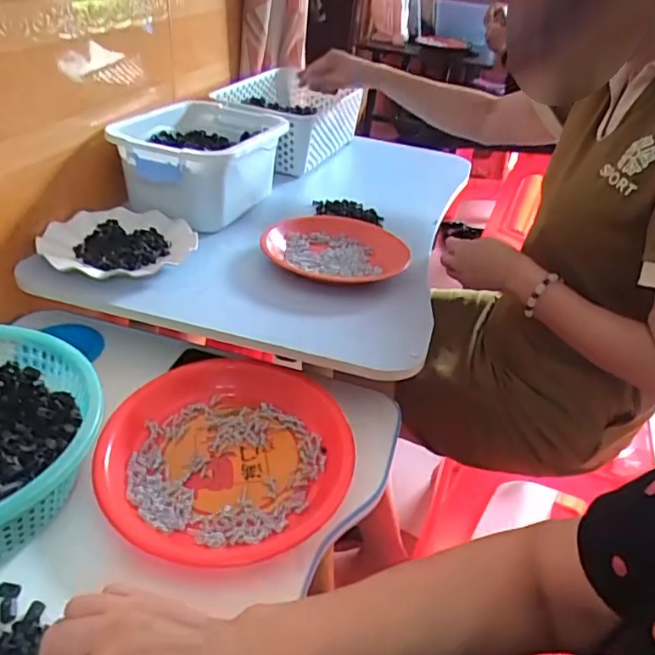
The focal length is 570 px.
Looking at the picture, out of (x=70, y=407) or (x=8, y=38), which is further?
(x=8, y=38)

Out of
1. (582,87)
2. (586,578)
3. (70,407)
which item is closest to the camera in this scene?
(586,578)

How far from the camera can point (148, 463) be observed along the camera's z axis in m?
0.526

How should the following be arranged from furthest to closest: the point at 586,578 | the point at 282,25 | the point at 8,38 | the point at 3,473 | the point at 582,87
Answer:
the point at 282,25 → the point at 582,87 → the point at 8,38 → the point at 3,473 → the point at 586,578

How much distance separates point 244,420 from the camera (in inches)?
22.63

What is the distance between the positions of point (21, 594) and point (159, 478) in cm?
13.3

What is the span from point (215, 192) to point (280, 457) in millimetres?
443

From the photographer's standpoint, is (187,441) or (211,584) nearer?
(211,584)

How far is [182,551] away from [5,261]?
0.456 meters

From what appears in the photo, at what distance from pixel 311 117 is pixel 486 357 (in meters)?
0.584

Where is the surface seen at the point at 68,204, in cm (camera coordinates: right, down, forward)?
(-39.1, -18.5, 85.2)

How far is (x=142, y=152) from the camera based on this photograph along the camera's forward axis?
31.07 inches

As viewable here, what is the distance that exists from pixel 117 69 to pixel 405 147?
72.5 cm

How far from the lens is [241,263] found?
2.428ft

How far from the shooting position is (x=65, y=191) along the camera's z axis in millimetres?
839

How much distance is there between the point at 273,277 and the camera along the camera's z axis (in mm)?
703

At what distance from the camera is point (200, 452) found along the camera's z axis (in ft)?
1.773

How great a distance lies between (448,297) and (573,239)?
0.319m

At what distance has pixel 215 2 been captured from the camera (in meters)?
1.201

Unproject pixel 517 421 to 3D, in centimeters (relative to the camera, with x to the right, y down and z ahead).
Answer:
(27.3, 13.5, 81.4)

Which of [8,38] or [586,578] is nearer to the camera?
[586,578]

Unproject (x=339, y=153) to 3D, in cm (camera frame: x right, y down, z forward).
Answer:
(2.9, -40.6, 132.3)

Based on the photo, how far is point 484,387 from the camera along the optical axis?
0.847 m
